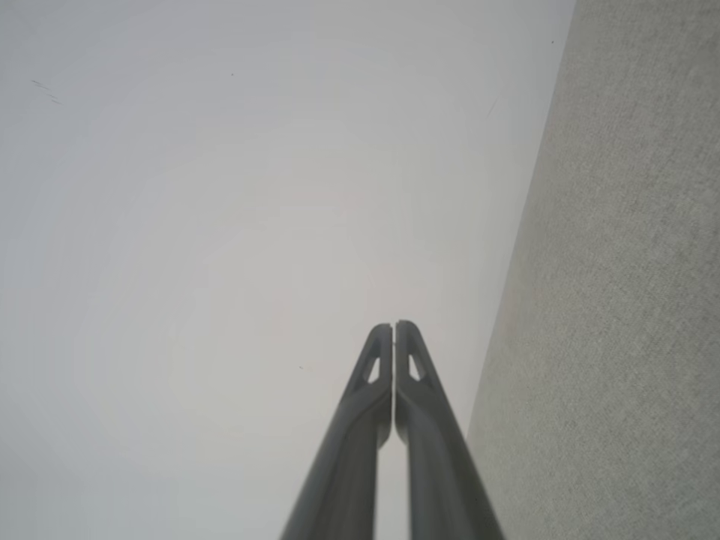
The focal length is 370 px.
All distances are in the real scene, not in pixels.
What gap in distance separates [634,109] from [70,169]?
608 millimetres

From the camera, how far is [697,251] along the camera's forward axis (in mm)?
148

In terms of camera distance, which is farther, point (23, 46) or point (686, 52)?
point (23, 46)

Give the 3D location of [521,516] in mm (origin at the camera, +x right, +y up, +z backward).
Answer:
(152, -232, -333)

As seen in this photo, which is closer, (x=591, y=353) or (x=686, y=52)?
(x=686, y=52)

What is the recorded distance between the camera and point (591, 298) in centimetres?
23.0

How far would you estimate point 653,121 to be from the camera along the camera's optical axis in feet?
0.585

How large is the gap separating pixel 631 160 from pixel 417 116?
312 millimetres

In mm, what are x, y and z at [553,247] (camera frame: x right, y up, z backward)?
(161, 19, -294)

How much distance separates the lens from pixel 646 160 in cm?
18.2

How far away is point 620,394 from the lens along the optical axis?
0.651ft

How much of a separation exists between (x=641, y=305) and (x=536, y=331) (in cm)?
14.4

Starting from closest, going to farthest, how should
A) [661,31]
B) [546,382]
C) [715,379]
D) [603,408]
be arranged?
[715,379], [661,31], [603,408], [546,382]

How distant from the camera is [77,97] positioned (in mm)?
454

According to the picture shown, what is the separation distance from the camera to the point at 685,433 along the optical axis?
0.153m

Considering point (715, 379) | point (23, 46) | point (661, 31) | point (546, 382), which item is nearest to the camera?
point (715, 379)

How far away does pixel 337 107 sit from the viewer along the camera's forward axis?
46.5cm

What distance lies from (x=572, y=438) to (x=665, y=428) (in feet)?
0.308

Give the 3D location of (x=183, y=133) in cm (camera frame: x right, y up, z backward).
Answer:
(-22.0, 17.2, -47.5)

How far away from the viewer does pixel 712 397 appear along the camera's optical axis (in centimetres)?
14.0

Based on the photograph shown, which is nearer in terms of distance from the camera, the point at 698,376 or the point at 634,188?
the point at 698,376

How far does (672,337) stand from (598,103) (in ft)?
0.531

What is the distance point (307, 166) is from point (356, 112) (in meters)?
0.094
